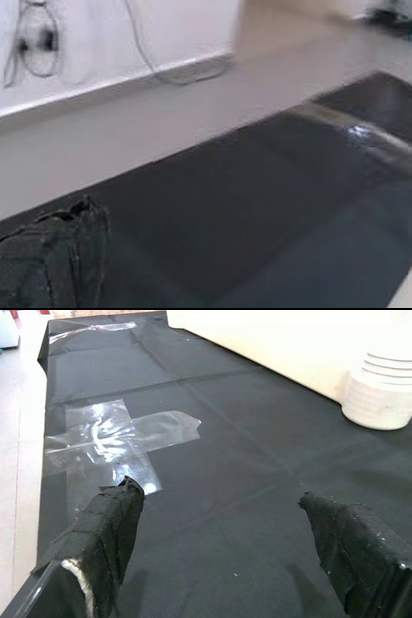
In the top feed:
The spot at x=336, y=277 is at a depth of 40.6 cm.
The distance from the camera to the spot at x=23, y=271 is 7.6 cm.
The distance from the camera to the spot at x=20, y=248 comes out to 8.1 cm.
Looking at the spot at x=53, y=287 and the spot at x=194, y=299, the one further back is the spot at x=194, y=299.
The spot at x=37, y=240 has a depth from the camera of 8.2 cm.
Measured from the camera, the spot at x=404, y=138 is 63.7 cm away.
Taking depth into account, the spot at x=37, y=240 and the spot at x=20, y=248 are 0.3 cm apart.
